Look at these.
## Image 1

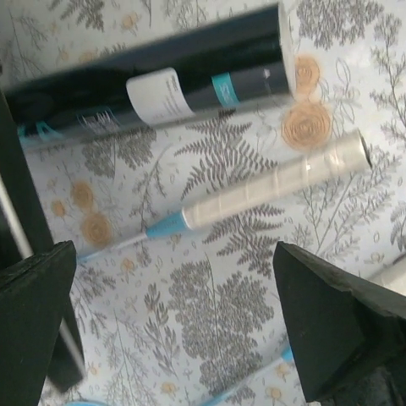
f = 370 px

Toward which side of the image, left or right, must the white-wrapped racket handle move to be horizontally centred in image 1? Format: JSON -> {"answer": "left"}
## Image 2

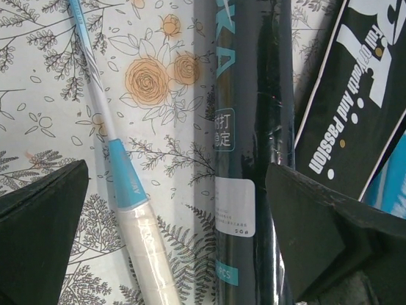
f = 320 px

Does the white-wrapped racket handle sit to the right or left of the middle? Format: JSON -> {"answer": "left"}
